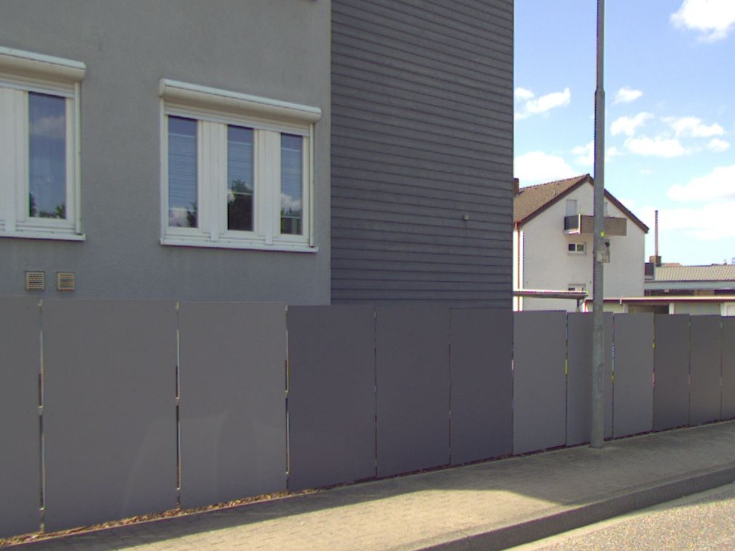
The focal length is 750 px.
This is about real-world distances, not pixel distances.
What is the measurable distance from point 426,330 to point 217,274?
220cm

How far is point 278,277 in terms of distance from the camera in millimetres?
7918

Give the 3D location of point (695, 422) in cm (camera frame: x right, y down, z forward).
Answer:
(437, 188, 992)

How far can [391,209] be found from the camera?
10.4m

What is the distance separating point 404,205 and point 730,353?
16.3ft

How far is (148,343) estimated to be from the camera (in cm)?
508

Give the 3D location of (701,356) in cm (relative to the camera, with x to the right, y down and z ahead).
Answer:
(443, 104, 992)

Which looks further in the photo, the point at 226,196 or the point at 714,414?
the point at 714,414

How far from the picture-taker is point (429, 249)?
35.7ft

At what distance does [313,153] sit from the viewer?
8.26m

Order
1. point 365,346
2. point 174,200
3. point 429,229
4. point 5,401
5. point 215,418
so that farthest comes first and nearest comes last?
1. point 429,229
2. point 174,200
3. point 365,346
4. point 215,418
5. point 5,401

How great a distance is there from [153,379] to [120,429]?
38 centimetres

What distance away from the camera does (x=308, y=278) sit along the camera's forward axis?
320 inches

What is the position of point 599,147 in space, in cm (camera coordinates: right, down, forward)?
(251, -132, 824)

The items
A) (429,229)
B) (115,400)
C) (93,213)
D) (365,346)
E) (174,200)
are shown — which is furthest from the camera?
(429,229)

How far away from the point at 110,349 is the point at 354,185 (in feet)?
18.3

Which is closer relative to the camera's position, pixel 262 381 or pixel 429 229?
pixel 262 381

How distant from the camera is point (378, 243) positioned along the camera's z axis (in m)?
10.3

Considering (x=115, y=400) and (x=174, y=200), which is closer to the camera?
(x=115, y=400)

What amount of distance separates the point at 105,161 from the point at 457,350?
141 inches

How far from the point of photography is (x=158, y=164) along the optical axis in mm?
7136

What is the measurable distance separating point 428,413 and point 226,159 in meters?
3.20

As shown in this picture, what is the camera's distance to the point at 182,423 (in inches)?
202
